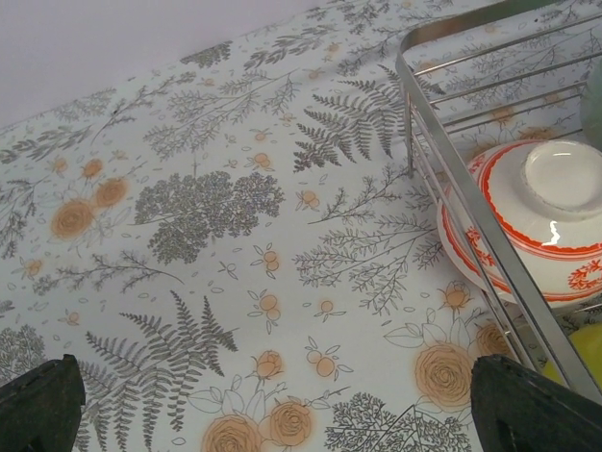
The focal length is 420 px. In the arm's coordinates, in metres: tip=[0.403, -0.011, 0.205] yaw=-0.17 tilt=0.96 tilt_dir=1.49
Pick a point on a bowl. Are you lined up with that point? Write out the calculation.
Bowl: at (554, 189)
Spot straight below the gripper: (317, 433)
Error right in the image ≈ 0.140 m
Error up in the image ≈ 0.112 m
Image right, in the arm's axes = (cos(yaw), sin(yaw)) = (cos(-0.17), sin(-0.17)) = (0.986, -0.169)
Image up, in the arm's axes = (-sin(yaw), cos(yaw)) = (0.169, 0.986)
Move = error right × image right + error up × image up = 0.140 × (0.986, -0.169) + 0.112 × (0.169, 0.986) = (0.157, 0.087) m
New position = tip + move = (0.403, -0.011) + (0.157, 0.087) = (0.560, 0.076) m
Distance to move = √(0.157² + 0.087²) = 0.179 m
Lined up (within 0.02 m)? 0.179 ≥ 0.02, so no
